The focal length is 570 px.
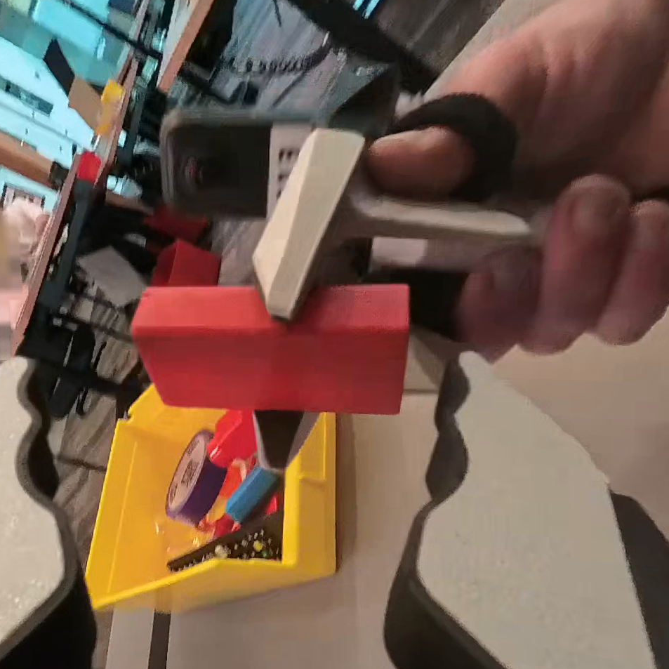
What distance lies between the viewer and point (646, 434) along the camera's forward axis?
27.6 cm

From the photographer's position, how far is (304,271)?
0.383 feet

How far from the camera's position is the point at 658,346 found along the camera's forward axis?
0.290 m

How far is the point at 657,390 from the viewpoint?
0.281 m

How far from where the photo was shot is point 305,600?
1.315ft

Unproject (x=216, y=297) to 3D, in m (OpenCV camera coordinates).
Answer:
(-0.028, -0.007, 0.127)

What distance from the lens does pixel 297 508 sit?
369 mm

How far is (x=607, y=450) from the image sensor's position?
28.5cm

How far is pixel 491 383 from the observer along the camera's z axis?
0.117m

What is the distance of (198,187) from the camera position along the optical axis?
248mm
